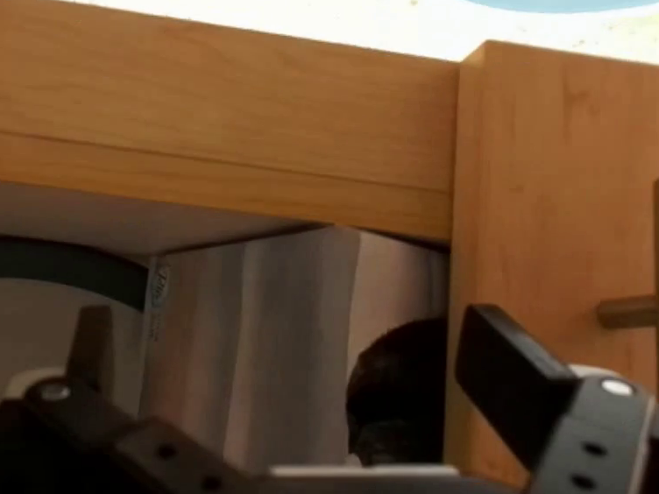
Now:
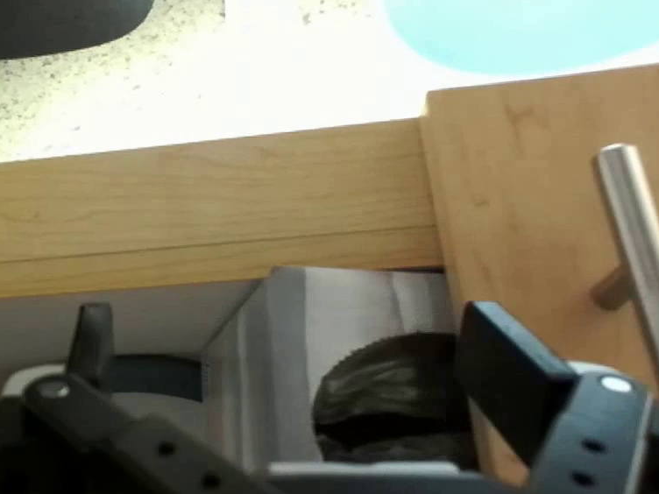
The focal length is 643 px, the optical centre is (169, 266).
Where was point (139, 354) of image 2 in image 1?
[63, 243]
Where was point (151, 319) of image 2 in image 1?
[101, 221]
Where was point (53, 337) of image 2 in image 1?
out of view
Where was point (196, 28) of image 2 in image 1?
out of view
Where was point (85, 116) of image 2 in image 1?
out of view
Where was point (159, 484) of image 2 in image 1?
on the gripper
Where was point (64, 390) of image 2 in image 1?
on the gripper
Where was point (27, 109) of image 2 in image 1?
out of view
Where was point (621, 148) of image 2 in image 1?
out of view
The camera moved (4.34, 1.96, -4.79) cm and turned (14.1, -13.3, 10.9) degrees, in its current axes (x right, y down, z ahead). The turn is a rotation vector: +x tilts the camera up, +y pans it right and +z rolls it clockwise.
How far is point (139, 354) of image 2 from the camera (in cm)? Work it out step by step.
In image 1: (63, 243)
Lens distortion: small
Without the rotation = (63, 243) rotated by (-14.1, 13.3, -10.9) degrees = (225, 409)
Parallax in x = 225 - 139 = 86 px
Pixels from centre = 225 - 169 = 56 px
Depth = (focal length × move right - pixels from centre × move ahead) / parallax = (643 × 4.34 - 56 × (-4.79)) / 86 = (2790.62 - (-268.24)) / 86 = 3058.86 / 86 = 35.6 cm
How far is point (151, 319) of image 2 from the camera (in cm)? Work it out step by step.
In image 1: (101, 221)
Lens distortion: small
Without the rotation = (101, 221) rotated by (-14.1, 13.3, -10.9) degrees = (259, 380)
Parallax in x = 259 - 151 = 108 px
Pixels from centre = 259 - 169 = 90 px
Depth = (focal length × move right - pixels from centre × move ahead) / parallax = (643 × 4.34 - 90 × (-4.79)) / 108 = (2790.62 - (-431.1)) / 108 = 3221.72 / 108 = 29.8 cm
